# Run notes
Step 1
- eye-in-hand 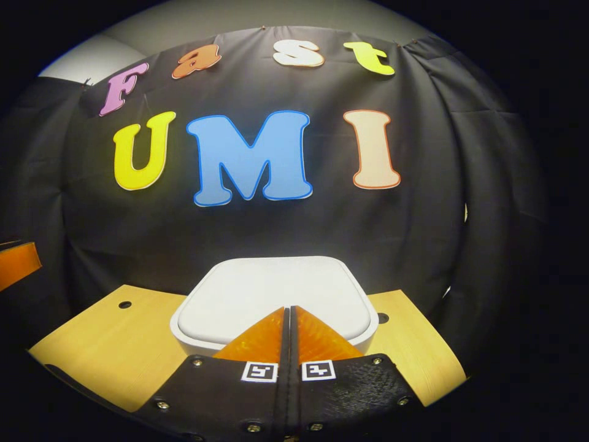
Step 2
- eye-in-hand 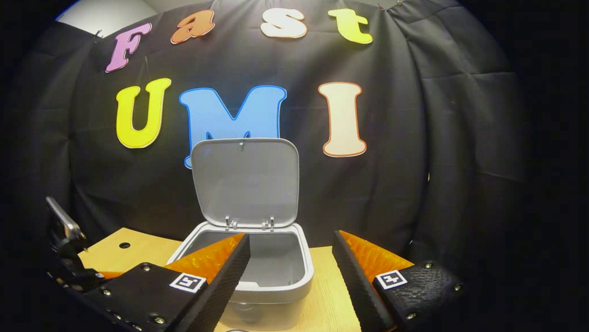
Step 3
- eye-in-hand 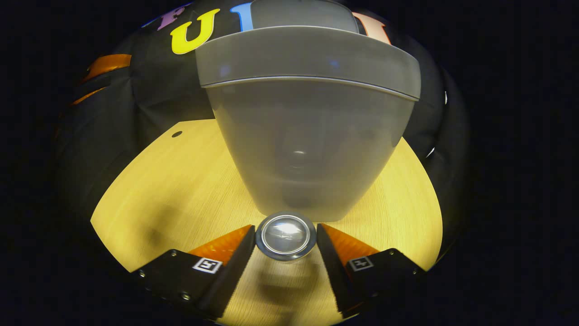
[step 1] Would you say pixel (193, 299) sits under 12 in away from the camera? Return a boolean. True
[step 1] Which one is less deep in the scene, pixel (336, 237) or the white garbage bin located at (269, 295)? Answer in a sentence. The white garbage bin located at (269, 295) is closest.
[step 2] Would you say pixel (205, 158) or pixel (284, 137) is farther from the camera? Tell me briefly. Pixel (284, 137), I'd say.
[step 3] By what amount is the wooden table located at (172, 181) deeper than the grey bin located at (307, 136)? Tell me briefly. About 7.9 in further away.
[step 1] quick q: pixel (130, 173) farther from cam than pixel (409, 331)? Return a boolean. True
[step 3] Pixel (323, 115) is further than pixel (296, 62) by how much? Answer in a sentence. It's 1.0 in farther away.
